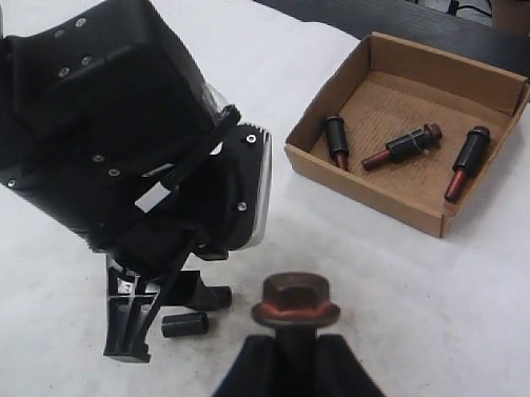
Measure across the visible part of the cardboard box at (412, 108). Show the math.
Actual size ≈ 15.7 cm
Endpoints: (367, 205), (440, 51)
Apparent size = √((440 − 367)² + (205 − 51)²) = 170 px
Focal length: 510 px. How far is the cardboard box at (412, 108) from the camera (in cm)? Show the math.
Depth = focal length × actual size ÷ apparent size = 510 × 15.7 ÷ 170 = 47.1 cm
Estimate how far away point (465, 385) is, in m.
0.371
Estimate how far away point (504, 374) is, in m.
0.370
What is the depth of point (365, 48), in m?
0.498
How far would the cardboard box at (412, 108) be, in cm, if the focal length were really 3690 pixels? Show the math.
Depth = focal length × actual size ÷ apparent size = 3690 × 15.7 ÷ 170 = 340.8 cm
